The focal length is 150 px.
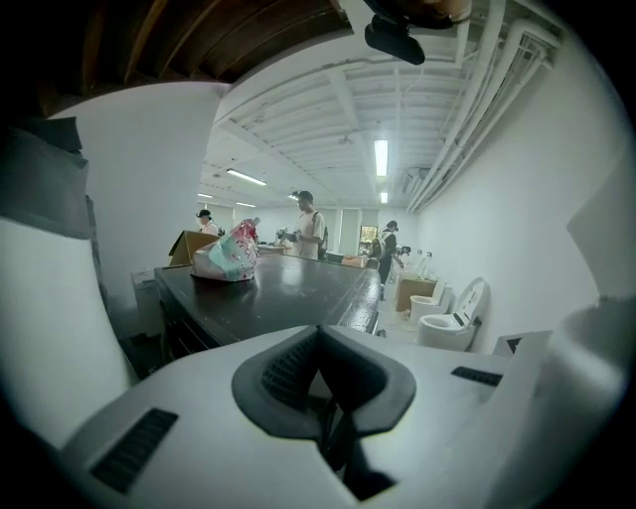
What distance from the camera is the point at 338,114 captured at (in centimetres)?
164.7

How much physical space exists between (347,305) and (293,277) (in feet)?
0.69

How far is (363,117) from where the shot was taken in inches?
64.54

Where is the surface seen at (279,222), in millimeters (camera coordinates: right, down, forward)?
(-1175, -959, 4691)

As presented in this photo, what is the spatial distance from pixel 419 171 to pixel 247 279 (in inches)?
152.89

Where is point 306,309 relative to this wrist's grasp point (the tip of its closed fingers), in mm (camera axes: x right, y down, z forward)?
(-25, 48, 143)

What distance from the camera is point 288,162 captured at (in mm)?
3225

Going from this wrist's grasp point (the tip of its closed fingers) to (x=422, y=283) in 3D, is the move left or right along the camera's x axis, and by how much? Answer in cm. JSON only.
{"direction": "right", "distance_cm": 196.3}

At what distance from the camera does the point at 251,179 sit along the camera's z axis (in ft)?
11.55

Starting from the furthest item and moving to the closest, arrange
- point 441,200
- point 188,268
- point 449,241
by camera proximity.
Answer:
point 441,200
point 449,241
point 188,268

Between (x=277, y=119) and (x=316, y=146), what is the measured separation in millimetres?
971

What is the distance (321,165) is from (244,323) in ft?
12.78

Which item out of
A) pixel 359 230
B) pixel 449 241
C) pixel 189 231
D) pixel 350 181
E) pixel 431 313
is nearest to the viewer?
pixel 189 231

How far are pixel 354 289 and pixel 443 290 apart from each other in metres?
2.50

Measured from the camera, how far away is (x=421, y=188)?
297.0cm

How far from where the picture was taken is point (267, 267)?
0.53 meters

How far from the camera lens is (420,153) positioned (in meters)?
2.18

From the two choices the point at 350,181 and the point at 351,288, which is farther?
the point at 350,181

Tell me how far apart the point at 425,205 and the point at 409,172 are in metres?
1.92

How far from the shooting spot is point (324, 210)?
5050 millimetres

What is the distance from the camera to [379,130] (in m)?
1.72

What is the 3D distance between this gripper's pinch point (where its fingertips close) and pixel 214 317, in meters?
0.18

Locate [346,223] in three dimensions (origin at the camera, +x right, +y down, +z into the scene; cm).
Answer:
(99.4, -96.7, 491.7)

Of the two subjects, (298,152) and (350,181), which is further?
(350,181)

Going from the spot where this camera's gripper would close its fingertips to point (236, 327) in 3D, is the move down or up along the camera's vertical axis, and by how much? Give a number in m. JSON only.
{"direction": "down", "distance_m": 0.046}

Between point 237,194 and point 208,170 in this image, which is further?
point 237,194

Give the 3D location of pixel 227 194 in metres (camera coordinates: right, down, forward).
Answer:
(-2.844, -1.842, 4.220)
